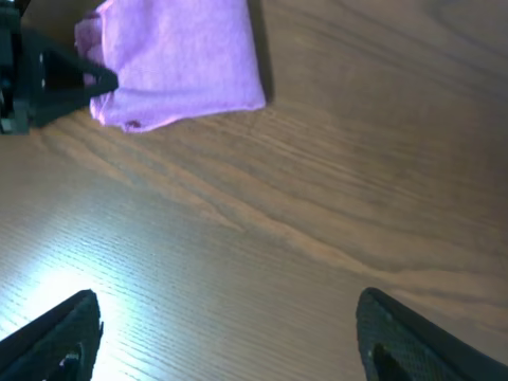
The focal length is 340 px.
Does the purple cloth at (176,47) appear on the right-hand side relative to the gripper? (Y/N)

N

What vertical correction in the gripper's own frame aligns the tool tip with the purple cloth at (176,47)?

up by 5.9 cm

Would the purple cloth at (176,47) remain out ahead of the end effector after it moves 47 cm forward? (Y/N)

N

